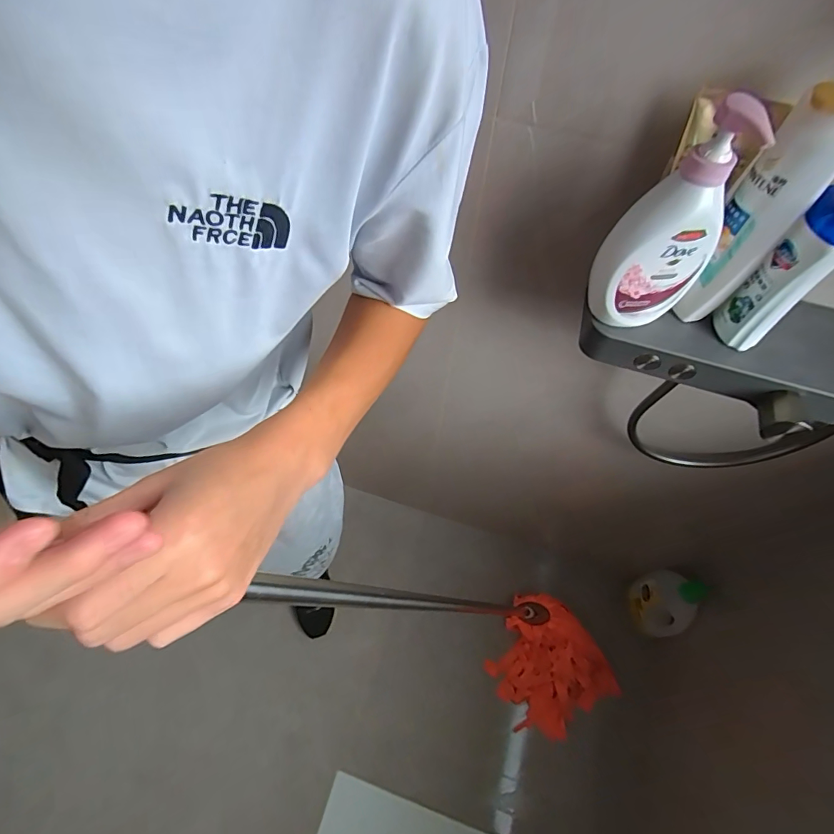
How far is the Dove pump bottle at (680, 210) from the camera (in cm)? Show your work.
Edge pixels: (766, 110), (601, 324)
Actual size ≈ 24.6 cm
Size in pixels = sqrt((766 - 601)^2 + (324 - 110)^2) = 270 px
Focal length ≈ 450 px
Distance = focal length * actual size / size in pixels = 450 * 24.6 / 270 = 41.0 cm
